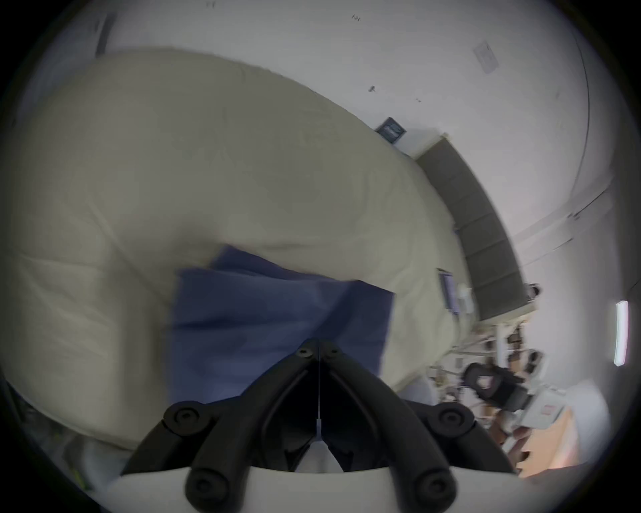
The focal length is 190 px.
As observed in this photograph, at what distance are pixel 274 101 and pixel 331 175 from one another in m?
0.290

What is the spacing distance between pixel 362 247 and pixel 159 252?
0.368 meters

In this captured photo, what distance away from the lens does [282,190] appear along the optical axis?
0.987 feet

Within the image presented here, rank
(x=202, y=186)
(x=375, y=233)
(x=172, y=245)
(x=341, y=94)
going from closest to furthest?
(x=172, y=245) < (x=202, y=186) < (x=375, y=233) < (x=341, y=94)

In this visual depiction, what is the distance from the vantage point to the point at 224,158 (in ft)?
0.787

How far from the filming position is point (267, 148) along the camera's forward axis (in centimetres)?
31.4

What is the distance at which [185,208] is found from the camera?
0.589ft

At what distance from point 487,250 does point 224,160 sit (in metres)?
1.172

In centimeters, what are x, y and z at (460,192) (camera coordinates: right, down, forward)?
(83.5, -38.9, 89.2)

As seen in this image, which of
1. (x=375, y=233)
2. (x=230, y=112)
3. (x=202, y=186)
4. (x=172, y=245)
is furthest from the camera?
(x=375, y=233)

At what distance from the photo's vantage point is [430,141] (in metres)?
1.083

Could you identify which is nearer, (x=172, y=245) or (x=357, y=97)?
(x=172, y=245)

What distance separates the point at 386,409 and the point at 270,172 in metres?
0.336

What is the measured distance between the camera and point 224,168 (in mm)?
235

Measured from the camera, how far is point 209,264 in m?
0.184

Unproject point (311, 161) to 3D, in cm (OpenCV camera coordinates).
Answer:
(-2.0, -22.0, 40.2)

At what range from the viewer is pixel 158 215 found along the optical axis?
0.154 meters

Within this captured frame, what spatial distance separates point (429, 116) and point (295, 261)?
1354mm

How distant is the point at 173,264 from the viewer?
0.155 m

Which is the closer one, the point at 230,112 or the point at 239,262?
the point at 239,262

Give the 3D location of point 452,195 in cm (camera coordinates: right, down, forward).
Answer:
(79.0, -37.2, 92.3)

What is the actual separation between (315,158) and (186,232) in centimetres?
35.1

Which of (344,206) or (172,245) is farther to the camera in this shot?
(344,206)
